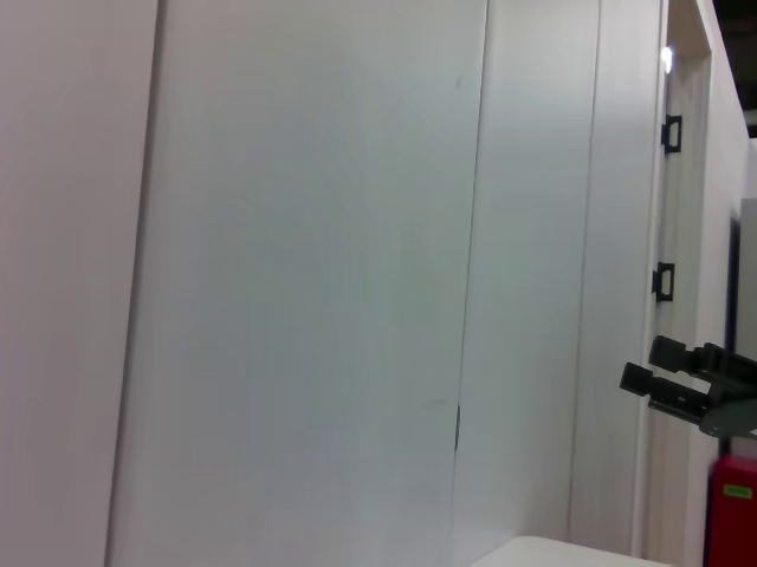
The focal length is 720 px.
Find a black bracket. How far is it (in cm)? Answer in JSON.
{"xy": [671, 148], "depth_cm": 131.1}
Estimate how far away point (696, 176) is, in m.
1.29
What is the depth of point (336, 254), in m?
0.47
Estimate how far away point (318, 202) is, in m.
0.45
